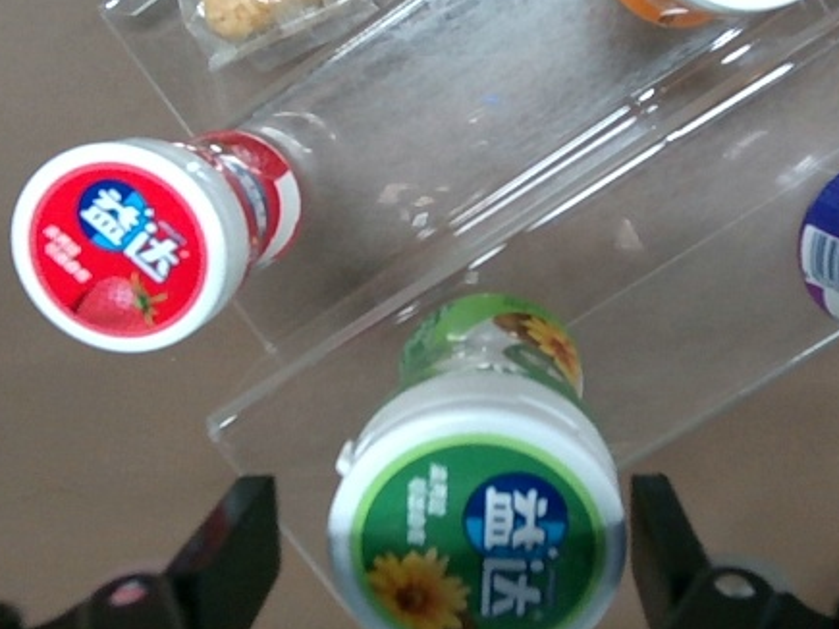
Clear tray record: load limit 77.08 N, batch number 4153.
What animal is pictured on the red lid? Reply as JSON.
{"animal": null, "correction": "The red lid pictures a strawberry, not an animal."}
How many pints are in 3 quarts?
6 pints
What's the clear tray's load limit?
77.08 N
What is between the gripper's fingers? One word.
Bottle
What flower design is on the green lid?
A yellow sunflower-like bloom
